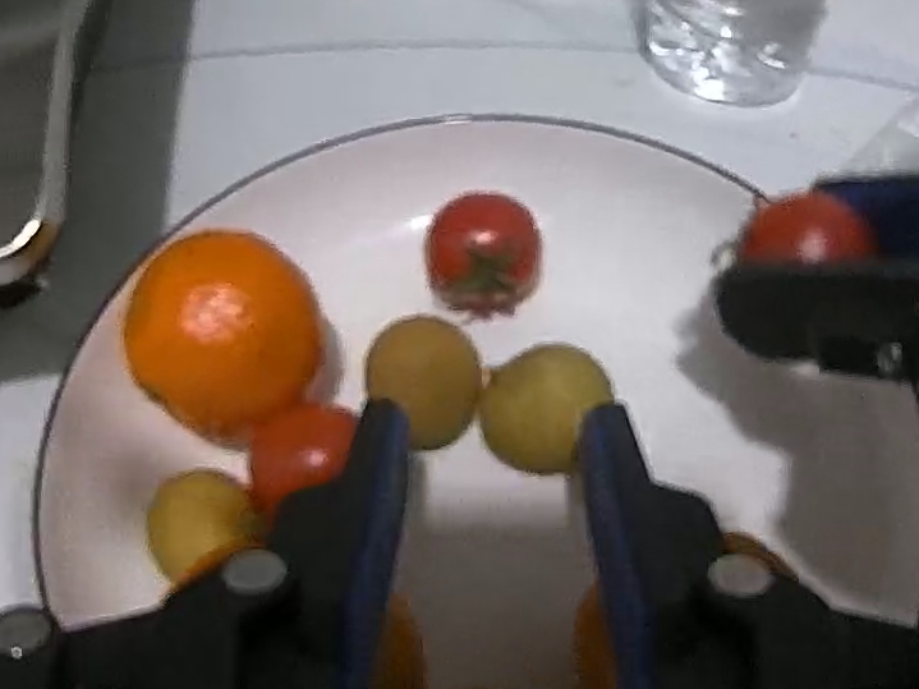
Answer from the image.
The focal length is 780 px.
Prompt: With respect to the white plate at (822, 465), is the small red tomato at (481, 252) on the right or the left as seen in the photo? Format: JSON
Response: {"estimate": "left"}

Prompt: In the image, is the white plate at (822, 465) up or down from the small red tomato at (481, 252)? Format: JSON
Response: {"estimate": "down"}

Prompt: Is the small red tomato at (481, 252) more than 4 cm wide? Format: JSON
Response: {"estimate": false}

